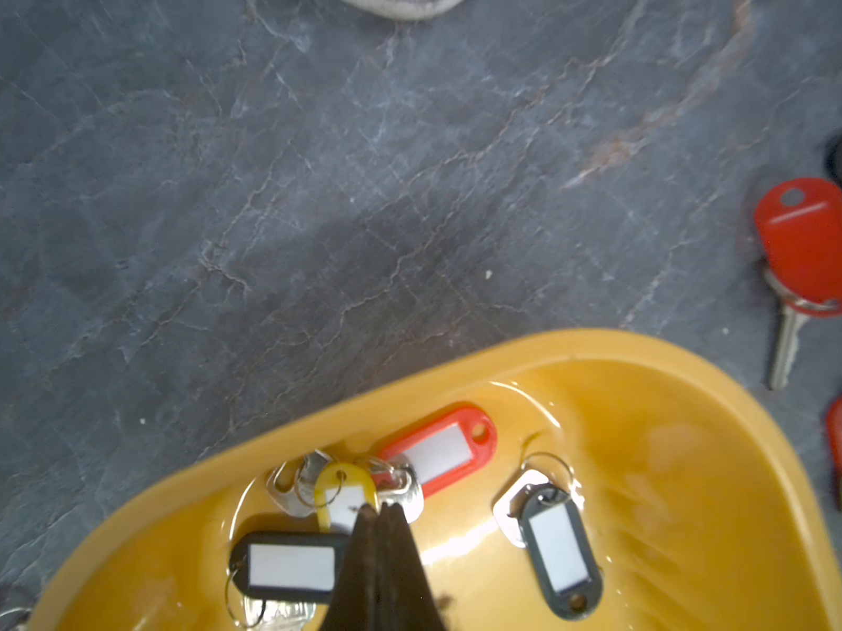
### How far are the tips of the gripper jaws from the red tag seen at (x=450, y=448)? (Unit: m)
Estimated at 0.042 meters.

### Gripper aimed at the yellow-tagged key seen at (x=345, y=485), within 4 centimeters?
yes

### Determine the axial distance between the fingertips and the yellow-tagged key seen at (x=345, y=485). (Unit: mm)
22 millimeters.

